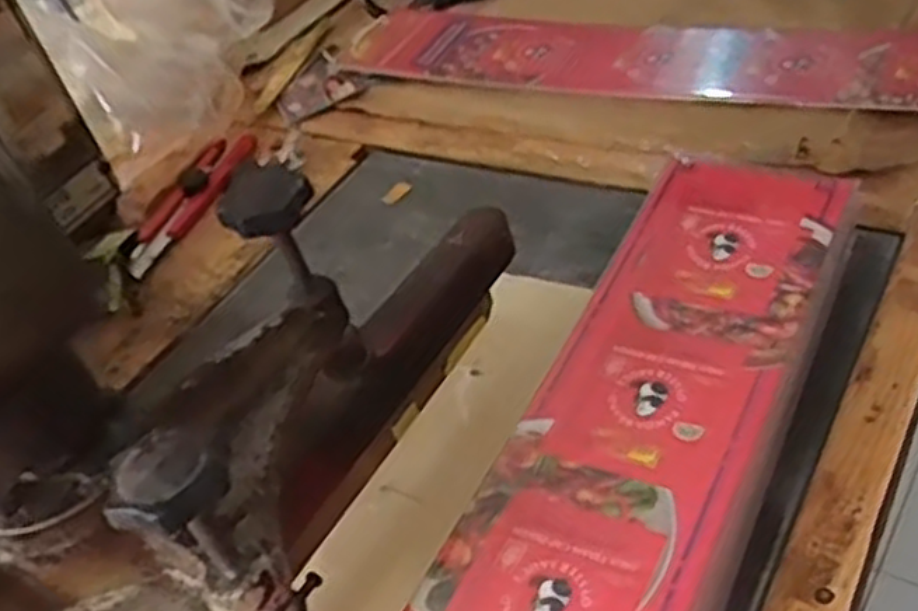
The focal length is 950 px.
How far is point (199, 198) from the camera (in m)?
0.70
